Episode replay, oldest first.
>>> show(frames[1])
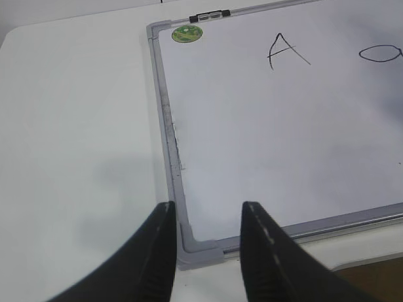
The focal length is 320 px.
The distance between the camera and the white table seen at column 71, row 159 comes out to 40 centimetres.
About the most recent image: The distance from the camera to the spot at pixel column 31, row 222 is 35 centimetres.
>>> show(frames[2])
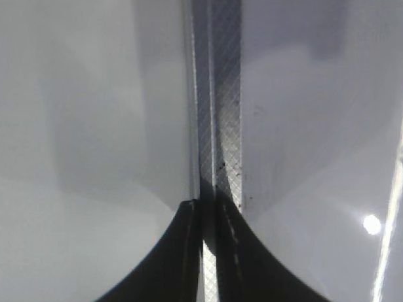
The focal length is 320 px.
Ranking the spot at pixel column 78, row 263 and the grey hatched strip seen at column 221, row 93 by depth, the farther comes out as the spot at pixel column 78, row 263.
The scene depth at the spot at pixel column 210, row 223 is 11 centimetres.
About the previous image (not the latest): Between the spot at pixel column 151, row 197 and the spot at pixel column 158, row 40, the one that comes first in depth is the spot at pixel column 151, row 197.
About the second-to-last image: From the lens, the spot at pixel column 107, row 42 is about 56 centimetres away.
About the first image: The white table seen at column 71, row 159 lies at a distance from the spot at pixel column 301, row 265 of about 37 centimetres.
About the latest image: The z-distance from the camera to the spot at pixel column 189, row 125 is 11 centimetres.
